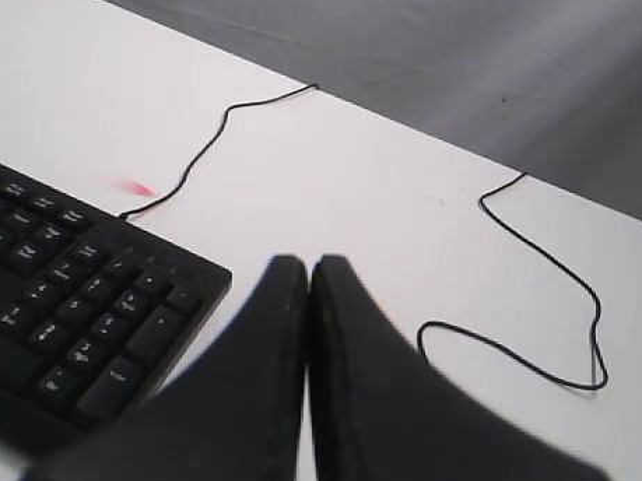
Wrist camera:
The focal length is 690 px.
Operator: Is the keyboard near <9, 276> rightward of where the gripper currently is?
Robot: no
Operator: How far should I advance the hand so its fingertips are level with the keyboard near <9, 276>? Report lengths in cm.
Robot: In the pointing direction, the distance still to close between the jaws and the keyboard near <9, 276> is 19.8 cm.
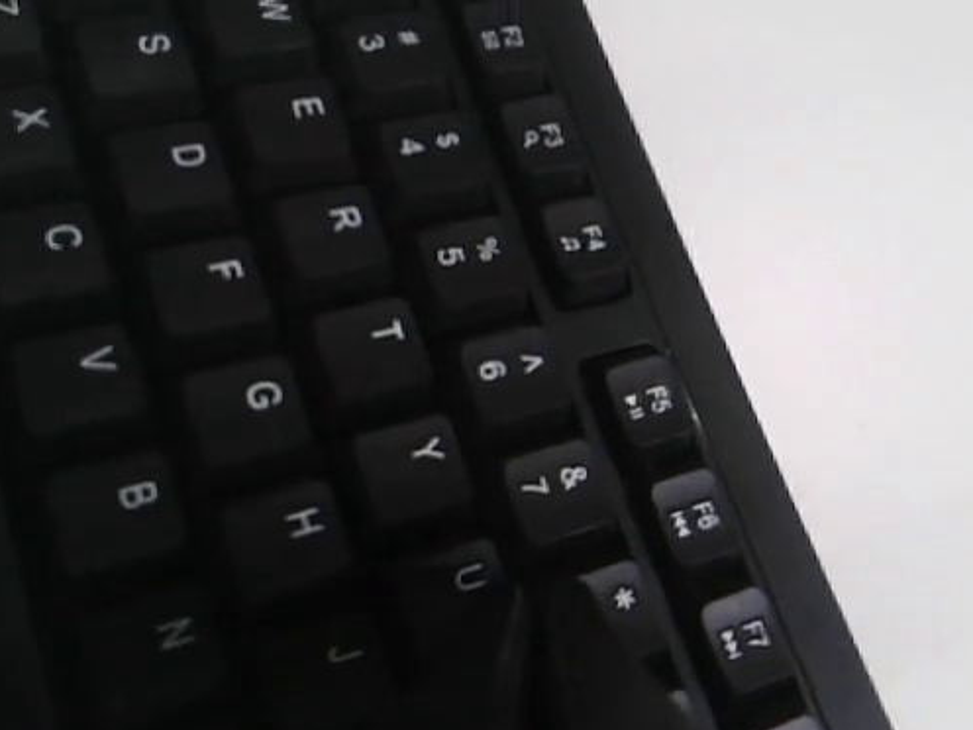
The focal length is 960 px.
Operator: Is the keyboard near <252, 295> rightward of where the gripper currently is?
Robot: no
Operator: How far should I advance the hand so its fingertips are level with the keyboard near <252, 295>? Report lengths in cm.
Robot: In the pointing direction, the distance still to close between the jaws and the keyboard near <252, 295> is 3.5 cm.
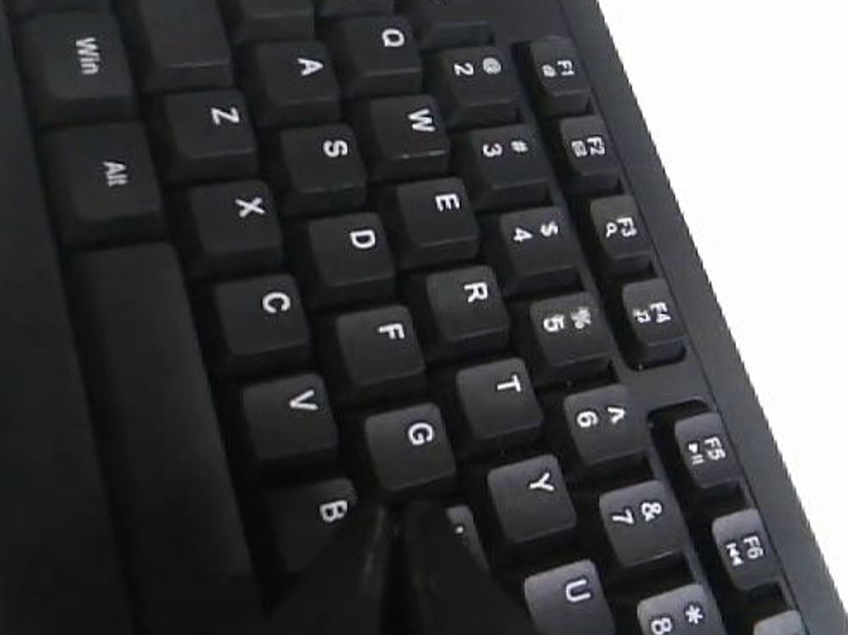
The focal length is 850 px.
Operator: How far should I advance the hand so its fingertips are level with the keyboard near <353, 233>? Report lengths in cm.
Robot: In the pointing direction, the distance still to close between the jaws and the keyboard near <353, 233> is 5.6 cm.
